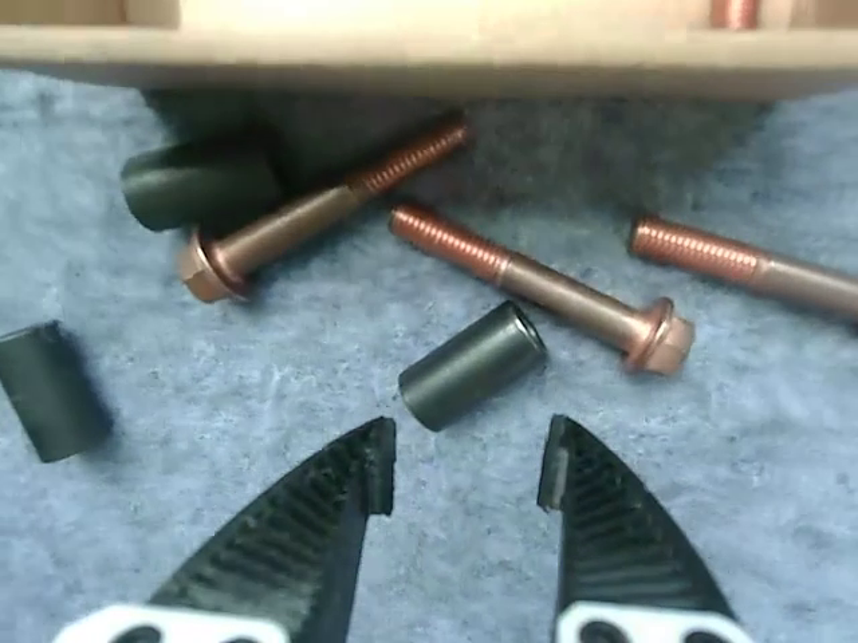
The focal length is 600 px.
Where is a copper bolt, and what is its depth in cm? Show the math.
Location: (657, 338)
Endpoints: (424, 251), (688, 348)
Apparent span = sqrt((688 - 424)^2 + (348 - 251)^2) = 281 px
Actual span: about 6.6 cm
Distance = focal length * actual span / apparent span = 600 * 6.6 / 281 = 14.1 cm
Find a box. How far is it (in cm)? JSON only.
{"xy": [426, 47], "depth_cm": 8.9}
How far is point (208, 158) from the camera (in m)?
0.136
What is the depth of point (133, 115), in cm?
14.8
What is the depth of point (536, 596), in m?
0.174
